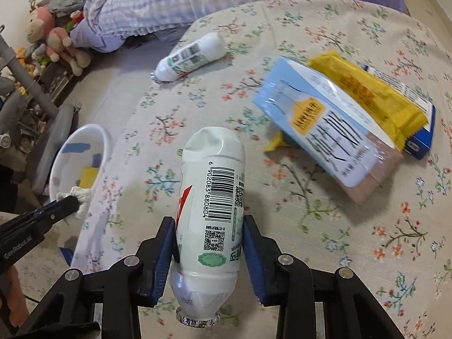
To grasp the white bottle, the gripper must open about 35 mm.
